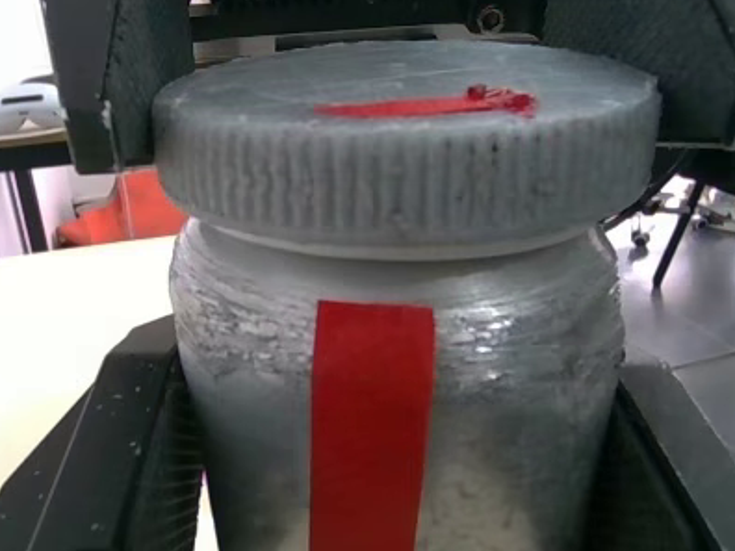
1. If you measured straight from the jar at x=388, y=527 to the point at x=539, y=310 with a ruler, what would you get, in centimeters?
Approximately 2.4 centimeters.
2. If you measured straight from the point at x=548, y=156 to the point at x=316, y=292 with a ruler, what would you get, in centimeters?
Approximately 2.1 centimeters.
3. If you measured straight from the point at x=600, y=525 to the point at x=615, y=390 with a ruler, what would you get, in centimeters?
Approximately 1.4 centimeters.
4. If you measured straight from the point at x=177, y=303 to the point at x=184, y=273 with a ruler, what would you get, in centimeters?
Approximately 0.4 centimeters.
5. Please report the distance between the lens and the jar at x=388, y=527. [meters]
The jar at x=388, y=527 sits about 0.066 meters away.
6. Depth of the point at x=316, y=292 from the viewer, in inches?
It's roughly 2.4 inches from the lens.
